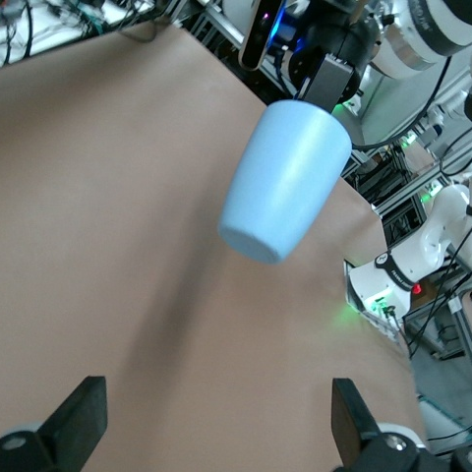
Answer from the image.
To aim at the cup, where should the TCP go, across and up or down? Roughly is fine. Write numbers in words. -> four centimetres right and nine centimetres up
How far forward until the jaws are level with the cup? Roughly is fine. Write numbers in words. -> twelve centimetres
